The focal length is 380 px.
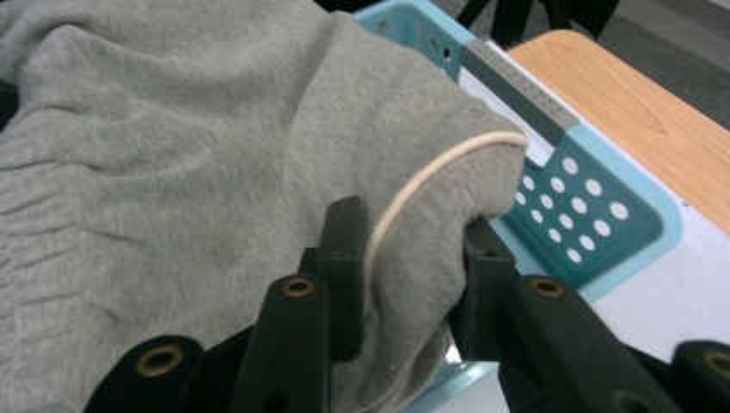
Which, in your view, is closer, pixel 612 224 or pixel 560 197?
pixel 612 224

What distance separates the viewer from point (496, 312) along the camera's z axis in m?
0.075

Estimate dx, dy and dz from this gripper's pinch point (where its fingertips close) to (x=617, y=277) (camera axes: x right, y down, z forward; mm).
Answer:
(85, 20, 26)

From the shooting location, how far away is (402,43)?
26.4 cm

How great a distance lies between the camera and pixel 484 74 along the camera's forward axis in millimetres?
208

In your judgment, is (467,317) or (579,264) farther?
(579,264)

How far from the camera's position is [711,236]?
0.226m

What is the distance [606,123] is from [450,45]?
0.557 ft

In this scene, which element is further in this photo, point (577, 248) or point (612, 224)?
point (577, 248)

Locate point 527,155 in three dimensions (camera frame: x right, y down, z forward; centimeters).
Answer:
(9.0, -2.8, 20.5)

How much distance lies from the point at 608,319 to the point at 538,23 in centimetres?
141.4

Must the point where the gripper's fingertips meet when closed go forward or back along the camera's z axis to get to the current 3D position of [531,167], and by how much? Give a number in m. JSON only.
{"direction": "forward", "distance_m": 0.093}

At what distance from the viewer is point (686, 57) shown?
1211 millimetres

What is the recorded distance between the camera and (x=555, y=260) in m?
0.219

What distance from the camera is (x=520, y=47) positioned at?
0.363m

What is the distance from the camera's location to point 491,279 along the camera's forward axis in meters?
0.075

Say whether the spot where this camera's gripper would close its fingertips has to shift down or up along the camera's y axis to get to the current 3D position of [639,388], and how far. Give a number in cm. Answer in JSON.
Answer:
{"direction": "down", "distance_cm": 1.8}

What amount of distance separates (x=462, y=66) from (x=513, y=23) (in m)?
1.197

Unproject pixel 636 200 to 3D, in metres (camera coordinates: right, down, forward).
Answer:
(0.114, -0.002, 0.155)

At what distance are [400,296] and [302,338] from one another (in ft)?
0.103

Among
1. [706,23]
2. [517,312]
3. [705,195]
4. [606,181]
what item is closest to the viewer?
[517,312]

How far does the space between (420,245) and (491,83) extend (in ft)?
0.513

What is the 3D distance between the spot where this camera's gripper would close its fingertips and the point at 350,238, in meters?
0.031

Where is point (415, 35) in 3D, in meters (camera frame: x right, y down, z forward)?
(0.034, -0.114, 0.248)

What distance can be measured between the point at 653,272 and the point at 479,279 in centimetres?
20.6

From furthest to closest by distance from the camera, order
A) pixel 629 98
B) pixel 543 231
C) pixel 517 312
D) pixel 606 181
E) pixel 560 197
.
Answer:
1. pixel 629 98
2. pixel 543 231
3. pixel 560 197
4. pixel 606 181
5. pixel 517 312

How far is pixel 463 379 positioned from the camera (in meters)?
0.129
